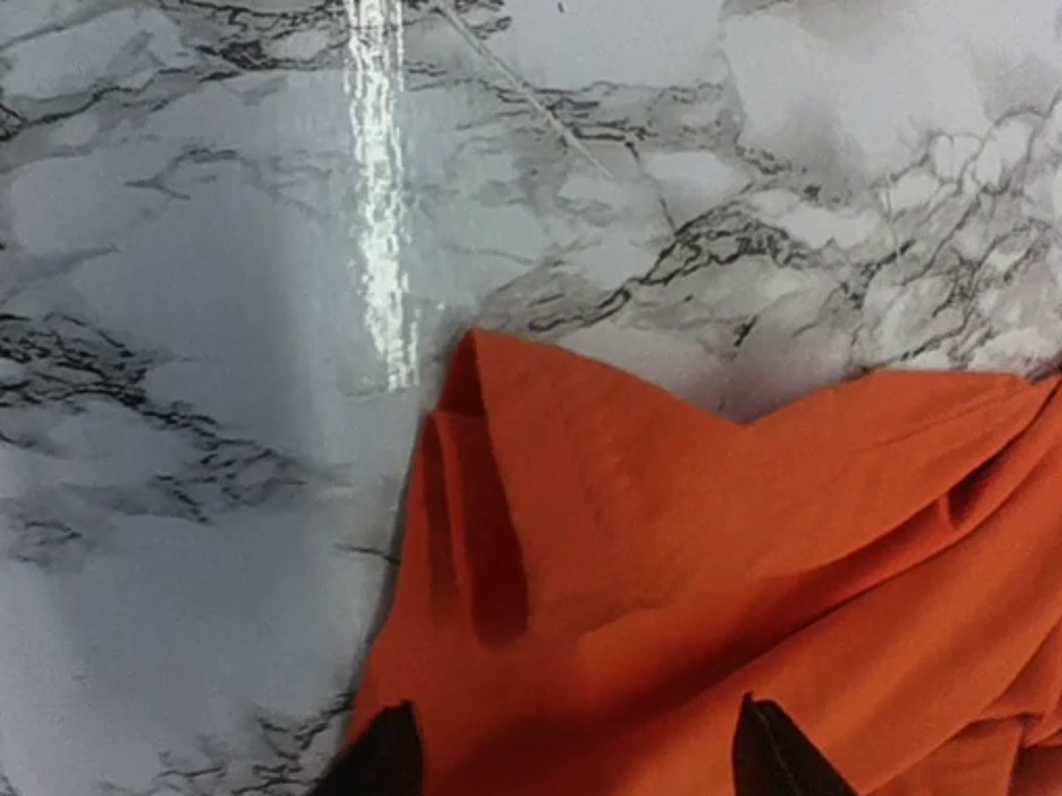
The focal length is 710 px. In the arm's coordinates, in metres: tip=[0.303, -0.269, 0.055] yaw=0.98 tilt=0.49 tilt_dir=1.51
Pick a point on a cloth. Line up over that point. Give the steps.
Cloth: at (931, 563)
Where the gripper would land: (501, 632)
Error right in the image: about 0.109 m
Error up in the image: about -0.009 m, ignoring height (the point only appears above the landing spot because of the viewpoint)
Image right, in the arm's axes = (cos(yaw), sin(yaw)) = (cos(0.98), sin(0.98)) = (0.557, 0.830)
Image up, in the arm's axes = (-sin(yaw), cos(yaw)) = (-0.830, 0.557)
Move = error right * image right + error up * image up = 0.109 * (0.557, 0.830) + (-0.009) * (-0.830, 0.557) = (0.068, 0.085) m
New position = tip + move = (0.303, -0.269) + (0.068, 0.085) = (0.371, -0.184) m
Distance to move = sqrt(0.068^2 + 0.085^2) = 0.109 m
Lined up to begin with (within 0.02 m)? 0.109 >= 0.02, so no
